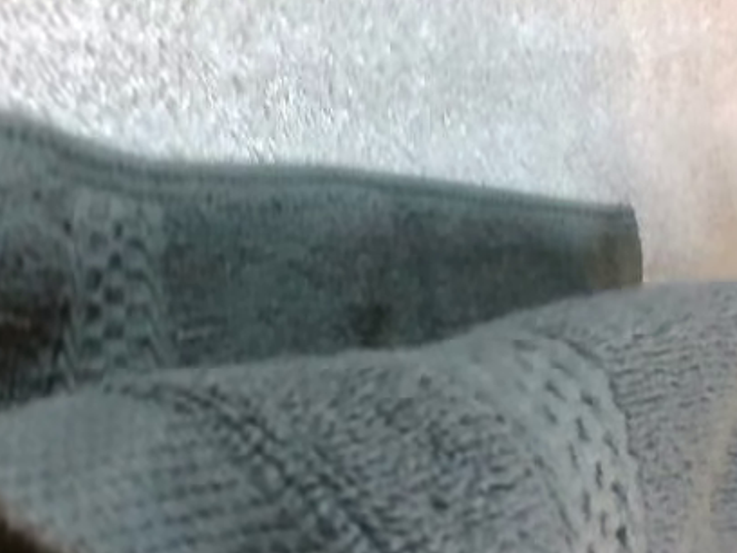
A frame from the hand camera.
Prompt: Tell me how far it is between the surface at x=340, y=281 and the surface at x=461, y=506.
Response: ~7.5 centimeters

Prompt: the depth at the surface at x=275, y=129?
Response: ~21.6 centimeters

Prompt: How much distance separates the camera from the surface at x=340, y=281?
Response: ~14.2 centimeters

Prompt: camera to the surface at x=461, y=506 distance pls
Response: ~7.0 centimeters

